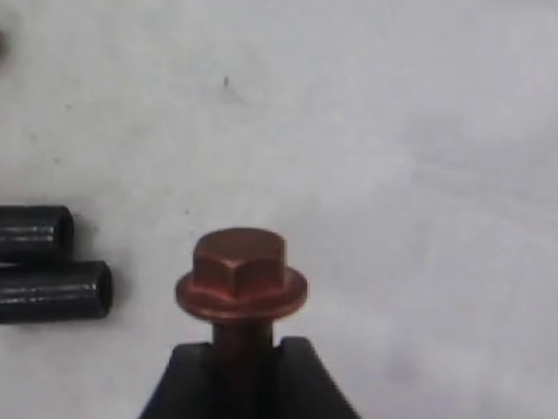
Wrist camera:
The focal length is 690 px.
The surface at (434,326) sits 19.4cm from the camera.
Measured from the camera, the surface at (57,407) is 19.8cm away.
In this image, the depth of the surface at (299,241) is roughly 19.4cm.
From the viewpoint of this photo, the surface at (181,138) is 19.2cm away.
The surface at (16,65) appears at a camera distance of 19.2cm.
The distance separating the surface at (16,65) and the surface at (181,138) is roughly 5.2cm.
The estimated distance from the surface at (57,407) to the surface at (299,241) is 8.4cm.
